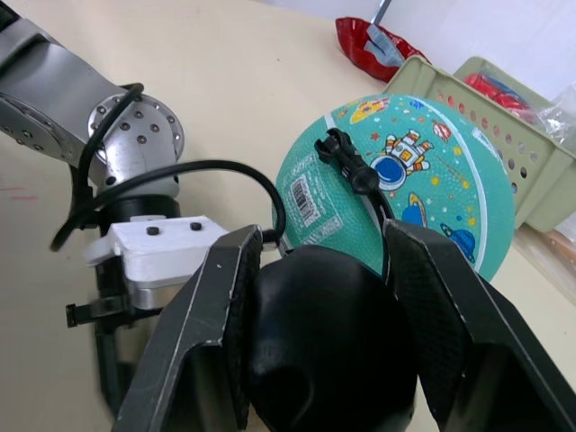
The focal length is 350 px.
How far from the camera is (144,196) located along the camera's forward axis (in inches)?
8.26

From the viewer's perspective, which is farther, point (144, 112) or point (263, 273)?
point (144, 112)

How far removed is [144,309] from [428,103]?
0.184 metres

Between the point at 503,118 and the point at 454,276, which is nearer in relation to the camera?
the point at 454,276

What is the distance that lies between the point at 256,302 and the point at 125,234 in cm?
10.9

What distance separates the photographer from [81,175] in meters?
0.207

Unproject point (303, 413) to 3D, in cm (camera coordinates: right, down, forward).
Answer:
(0.3, 3.7, 6.4)

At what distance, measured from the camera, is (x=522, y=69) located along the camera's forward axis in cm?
68.4

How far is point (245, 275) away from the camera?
0.258 ft

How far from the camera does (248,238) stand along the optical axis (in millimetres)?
88

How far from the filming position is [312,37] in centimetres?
73.1

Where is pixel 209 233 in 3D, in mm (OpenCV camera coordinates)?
(-39, 10, 173)

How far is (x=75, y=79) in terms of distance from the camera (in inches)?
8.23

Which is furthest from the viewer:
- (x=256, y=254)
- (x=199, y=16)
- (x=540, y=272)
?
(x=199, y=16)

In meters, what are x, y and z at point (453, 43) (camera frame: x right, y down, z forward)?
(0.377, -0.389, 0.789)

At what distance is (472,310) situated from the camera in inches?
2.38

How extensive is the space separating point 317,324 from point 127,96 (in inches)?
7.89

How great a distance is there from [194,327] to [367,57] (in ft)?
2.318

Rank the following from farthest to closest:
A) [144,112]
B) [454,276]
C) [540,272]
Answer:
[540,272] → [144,112] → [454,276]

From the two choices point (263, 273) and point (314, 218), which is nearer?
point (263, 273)

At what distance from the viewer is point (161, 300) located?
0.154 m

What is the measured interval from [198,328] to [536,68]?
2.745 ft

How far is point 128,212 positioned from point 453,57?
2.740ft
